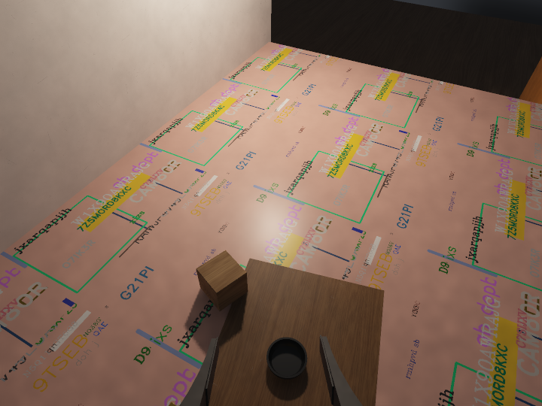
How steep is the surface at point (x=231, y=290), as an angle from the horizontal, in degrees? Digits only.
90
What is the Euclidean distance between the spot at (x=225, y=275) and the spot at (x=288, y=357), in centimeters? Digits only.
14
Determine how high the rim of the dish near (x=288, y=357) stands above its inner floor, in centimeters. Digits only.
1
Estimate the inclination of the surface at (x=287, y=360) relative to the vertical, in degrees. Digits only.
90
